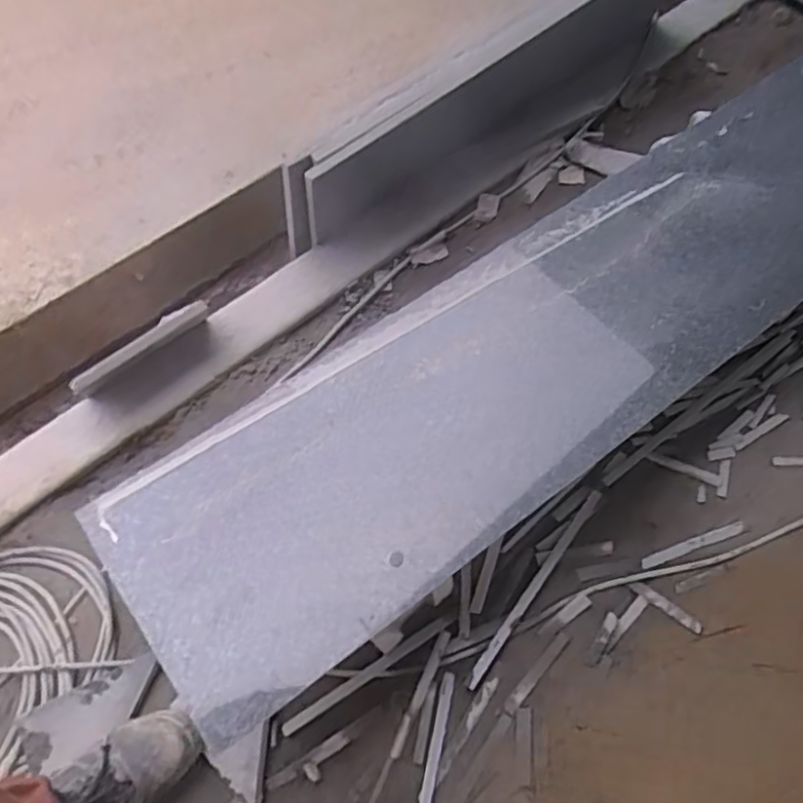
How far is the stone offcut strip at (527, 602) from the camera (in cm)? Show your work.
Edges: (599, 490), (469, 687)
Actual size ≈ 37.7 cm
Apparent size = √((599 − 469)² + (687 − 490)²) = 236 px
Focal length ≈ 680 px
Distance = focal length × actual size ÷ apparent size = 680 × 37.7 ÷ 236 = 108.6 cm
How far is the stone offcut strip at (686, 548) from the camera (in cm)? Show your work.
Edges: (640, 565), (744, 525)
Actual size ≈ 18.2 cm
Apparent size = √((744 − 640)² + (565 − 525)²) = 111 px
Distance = focal length × actual size ÷ apparent size = 680 × 18.2 ÷ 111 = 111.5 cm
